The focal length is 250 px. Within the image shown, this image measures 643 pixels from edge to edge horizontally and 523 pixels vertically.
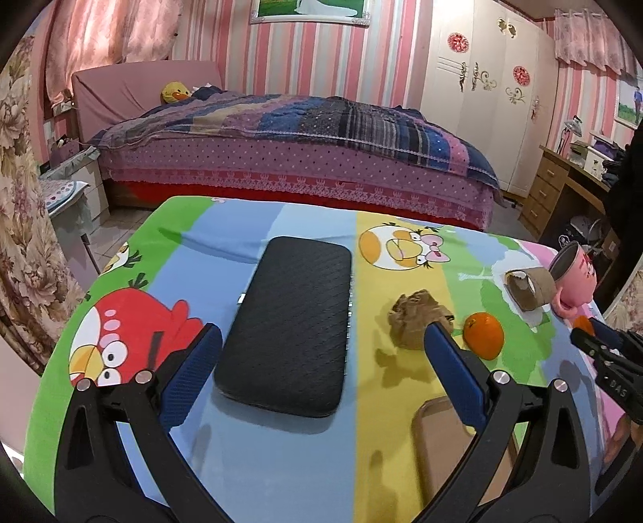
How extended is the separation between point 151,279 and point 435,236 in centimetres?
31.4

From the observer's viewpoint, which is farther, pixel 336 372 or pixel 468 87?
pixel 468 87

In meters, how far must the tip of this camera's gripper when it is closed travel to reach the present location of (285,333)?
0.041

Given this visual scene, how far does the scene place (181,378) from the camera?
0.069m

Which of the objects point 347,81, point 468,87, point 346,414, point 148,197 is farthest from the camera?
point 347,81

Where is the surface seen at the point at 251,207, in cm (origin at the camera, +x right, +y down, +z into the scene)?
(-8.9, -6.1, 30.3)

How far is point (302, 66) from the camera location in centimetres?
214.9

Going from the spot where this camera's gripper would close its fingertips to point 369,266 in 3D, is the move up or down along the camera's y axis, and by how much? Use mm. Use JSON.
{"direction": "up", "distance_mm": 25}

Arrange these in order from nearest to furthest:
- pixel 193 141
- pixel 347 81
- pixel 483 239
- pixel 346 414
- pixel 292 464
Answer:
pixel 292 464 < pixel 346 414 < pixel 483 239 < pixel 193 141 < pixel 347 81

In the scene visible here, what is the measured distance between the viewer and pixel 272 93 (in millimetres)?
2369

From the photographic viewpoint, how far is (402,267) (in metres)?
0.239

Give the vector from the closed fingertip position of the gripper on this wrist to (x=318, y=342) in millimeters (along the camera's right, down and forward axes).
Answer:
(-2, 22, 27)

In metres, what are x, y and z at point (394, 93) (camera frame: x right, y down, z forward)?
(0.811, -1.789, 2.238)

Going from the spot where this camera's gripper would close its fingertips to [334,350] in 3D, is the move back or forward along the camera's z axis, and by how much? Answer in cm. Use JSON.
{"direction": "forward", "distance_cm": 2.4}

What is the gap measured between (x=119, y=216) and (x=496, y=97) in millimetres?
3201

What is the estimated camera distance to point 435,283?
228 mm

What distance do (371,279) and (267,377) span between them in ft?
0.435

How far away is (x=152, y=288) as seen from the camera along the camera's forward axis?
0.621ft

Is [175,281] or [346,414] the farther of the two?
[175,281]

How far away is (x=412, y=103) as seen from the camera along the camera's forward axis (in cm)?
218.5

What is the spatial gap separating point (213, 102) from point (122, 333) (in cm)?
211.2

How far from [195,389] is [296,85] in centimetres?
296.8

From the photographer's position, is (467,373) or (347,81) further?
(347,81)

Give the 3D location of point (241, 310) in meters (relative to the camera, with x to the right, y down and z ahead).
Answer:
(-0.057, 0.039, 0.168)

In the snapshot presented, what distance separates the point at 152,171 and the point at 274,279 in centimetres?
118.0

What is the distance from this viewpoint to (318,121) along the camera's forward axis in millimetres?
864

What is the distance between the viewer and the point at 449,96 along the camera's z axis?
1.671 metres
